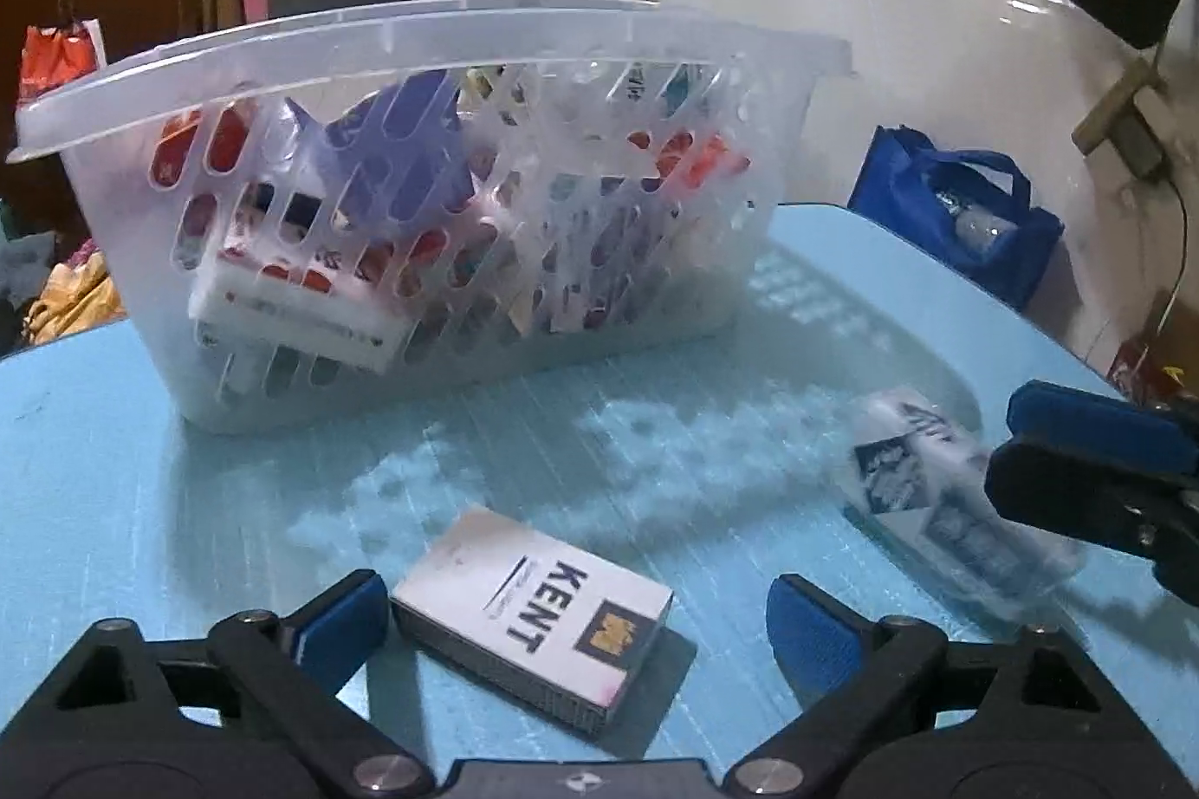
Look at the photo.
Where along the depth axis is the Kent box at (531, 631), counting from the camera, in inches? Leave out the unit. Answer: 5.3
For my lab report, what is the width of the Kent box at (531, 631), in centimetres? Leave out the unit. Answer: 3.8
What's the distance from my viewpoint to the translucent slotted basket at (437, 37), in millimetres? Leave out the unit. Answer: 132
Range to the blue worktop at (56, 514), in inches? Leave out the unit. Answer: 6.6
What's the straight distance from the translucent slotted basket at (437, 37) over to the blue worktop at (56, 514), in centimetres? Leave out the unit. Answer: 19.4
